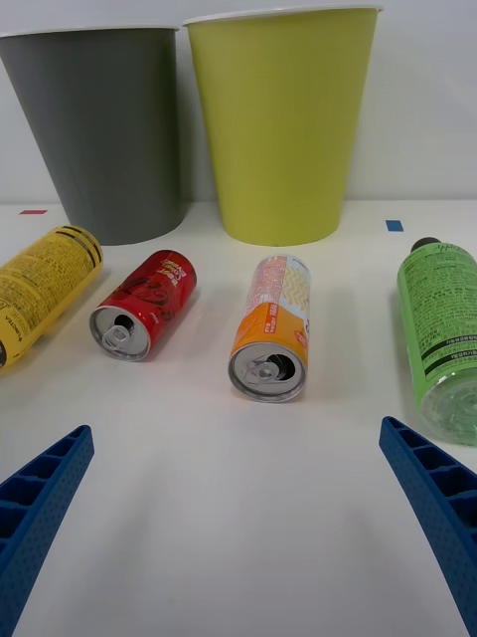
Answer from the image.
depth of the pink-and-orange can at (273, 329) = 254 mm
less depth (the surface at (431, 611) vs the surface at (392, 106)) = The surface at (431, 611)
farther from camera (the surface at (213, 527) vs the surface at (55, 27)) = The surface at (55, 27)
more remote of the surface at (179, 244) and the surface at (431, 583) = The surface at (179, 244)
estimated depth of the surface at (186, 247) = 491 mm
real distance the surface at (392, 106) to the surface at (431, 583) = 540 mm
